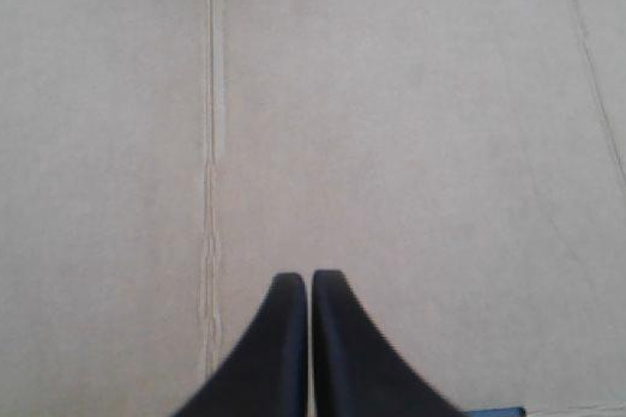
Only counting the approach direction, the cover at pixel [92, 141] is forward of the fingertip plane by 15.8 centimetres.
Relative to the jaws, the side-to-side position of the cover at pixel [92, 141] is 9.7 centimetres left.
